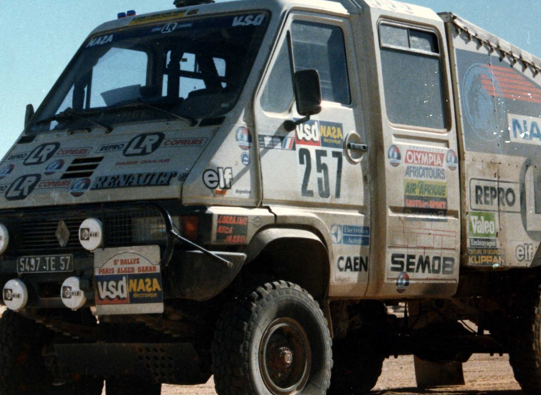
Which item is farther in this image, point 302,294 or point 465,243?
point 465,243

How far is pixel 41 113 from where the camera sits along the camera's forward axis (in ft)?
28.2

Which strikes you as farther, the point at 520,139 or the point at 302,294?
the point at 520,139

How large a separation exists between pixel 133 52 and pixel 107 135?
95 cm

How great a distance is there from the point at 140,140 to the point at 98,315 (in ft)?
4.05

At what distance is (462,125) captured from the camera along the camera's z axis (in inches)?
365

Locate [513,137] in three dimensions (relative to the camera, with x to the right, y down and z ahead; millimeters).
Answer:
(2227, -550, 9974)

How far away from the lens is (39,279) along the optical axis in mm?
7432

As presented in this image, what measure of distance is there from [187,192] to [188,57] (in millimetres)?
1552

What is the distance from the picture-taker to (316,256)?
7.97 metres

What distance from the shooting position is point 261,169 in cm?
745

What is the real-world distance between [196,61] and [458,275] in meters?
2.90

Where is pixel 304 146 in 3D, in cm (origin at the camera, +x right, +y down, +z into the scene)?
(24, -36, 778)

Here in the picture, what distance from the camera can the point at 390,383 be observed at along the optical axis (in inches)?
506

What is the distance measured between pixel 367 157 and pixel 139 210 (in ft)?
6.98

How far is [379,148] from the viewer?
8373 millimetres

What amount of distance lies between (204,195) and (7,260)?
1577 millimetres

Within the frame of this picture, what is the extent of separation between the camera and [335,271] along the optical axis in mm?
8015

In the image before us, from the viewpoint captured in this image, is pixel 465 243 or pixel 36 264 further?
pixel 465 243

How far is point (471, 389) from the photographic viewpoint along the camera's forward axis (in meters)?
11.2

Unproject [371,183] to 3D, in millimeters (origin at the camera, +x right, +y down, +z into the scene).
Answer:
(776, -106, 8349)
